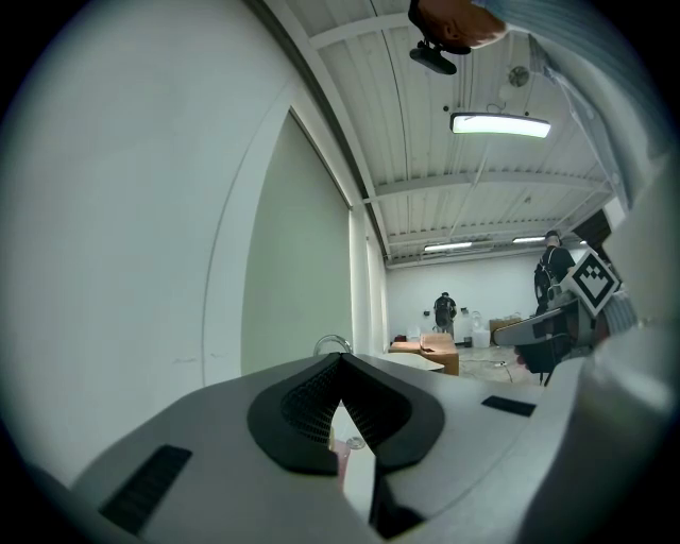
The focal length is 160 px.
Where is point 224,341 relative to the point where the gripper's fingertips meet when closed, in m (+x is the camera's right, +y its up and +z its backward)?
(-0.261, -0.097, -0.180)

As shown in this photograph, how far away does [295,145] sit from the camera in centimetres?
98.5

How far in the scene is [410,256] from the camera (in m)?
4.530

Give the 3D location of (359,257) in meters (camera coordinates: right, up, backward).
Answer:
(0.246, 0.198, -2.062)

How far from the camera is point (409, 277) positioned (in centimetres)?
467.3

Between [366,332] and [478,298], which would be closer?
[366,332]

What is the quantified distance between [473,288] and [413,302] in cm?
187.9

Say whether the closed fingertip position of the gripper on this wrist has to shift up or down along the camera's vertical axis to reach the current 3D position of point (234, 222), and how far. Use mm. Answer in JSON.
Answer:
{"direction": "up", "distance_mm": 180}

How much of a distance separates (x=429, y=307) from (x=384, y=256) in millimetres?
2036

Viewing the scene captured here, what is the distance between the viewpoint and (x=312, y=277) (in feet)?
3.443

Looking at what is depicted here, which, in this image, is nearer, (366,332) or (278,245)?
(278,245)

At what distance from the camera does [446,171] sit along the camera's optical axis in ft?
6.024

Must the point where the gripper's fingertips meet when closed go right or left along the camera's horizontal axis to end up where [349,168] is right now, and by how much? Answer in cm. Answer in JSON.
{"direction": "right", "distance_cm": 9.0}

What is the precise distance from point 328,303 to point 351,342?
74.8 centimetres

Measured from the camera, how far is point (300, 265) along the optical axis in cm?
92.1

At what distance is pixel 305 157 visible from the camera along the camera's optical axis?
1.121 meters

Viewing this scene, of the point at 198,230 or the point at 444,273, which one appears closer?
the point at 198,230

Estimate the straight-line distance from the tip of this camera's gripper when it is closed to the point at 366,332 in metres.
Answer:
1.820

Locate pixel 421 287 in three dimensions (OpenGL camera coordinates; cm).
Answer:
(241.4, -43.8, -449.9)

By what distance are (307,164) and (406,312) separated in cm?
453.3

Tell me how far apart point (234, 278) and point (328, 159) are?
1.644 metres

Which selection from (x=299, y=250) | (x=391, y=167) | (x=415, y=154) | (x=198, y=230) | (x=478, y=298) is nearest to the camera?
(x=198, y=230)

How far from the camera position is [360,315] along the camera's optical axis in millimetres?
1853

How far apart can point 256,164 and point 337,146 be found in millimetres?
1350

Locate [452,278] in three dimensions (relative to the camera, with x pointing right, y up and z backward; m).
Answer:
(3.324, -0.181, -4.228)

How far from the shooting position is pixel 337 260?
5.148 feet

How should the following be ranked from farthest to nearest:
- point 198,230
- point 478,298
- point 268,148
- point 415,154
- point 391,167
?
point 478,298 > point 391,167 > point 415,154 > point 268,148 > point 198,230
